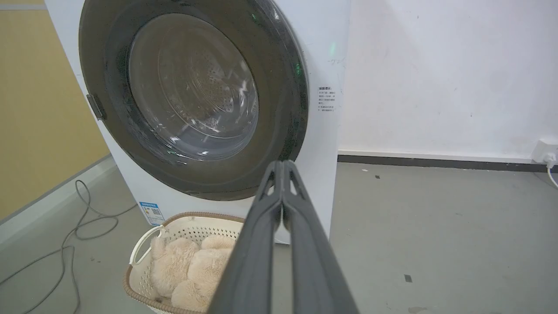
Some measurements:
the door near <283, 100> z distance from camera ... 37.5 cm.
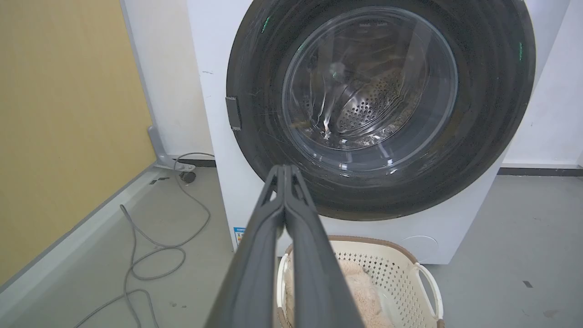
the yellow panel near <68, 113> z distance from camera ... 66.8 cm.
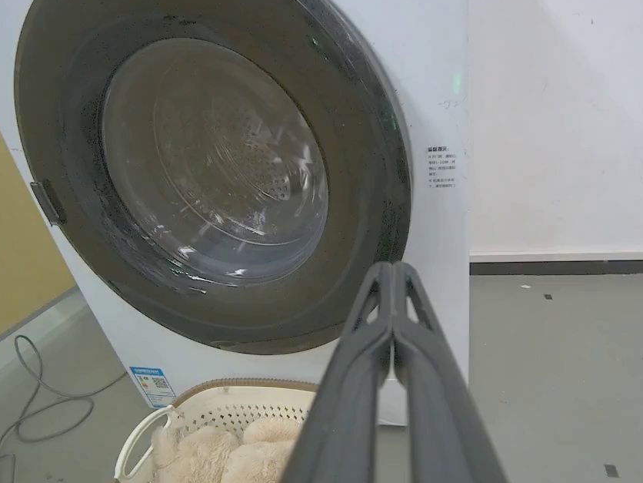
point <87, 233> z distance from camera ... 56.0 cm.
